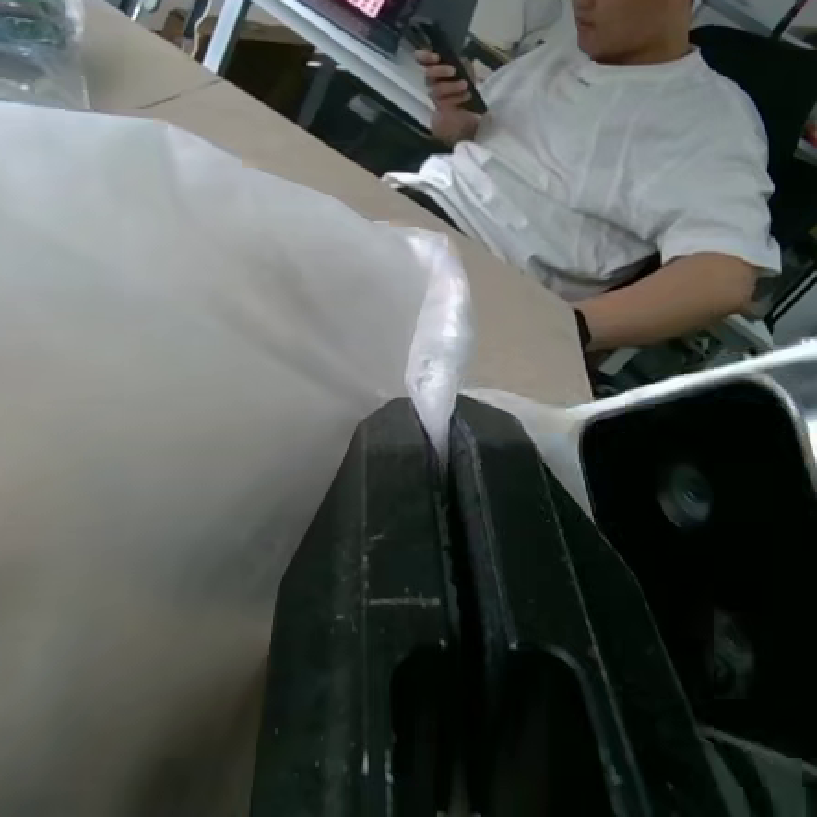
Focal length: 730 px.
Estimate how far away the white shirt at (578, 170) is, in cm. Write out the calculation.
Real size ≈ 47.8 cm
Opposite edges: (421, 191), (765, 146)
Apparent size = √((765 - 421)² + (191 - 146)²) = 347 px
Distance from the camera = focal length × real size / apparent size = 730 × 47.8 / 347 = 100.6 cm
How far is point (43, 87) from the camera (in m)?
0.39
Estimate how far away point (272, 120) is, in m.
0.63
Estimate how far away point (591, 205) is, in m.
1.04
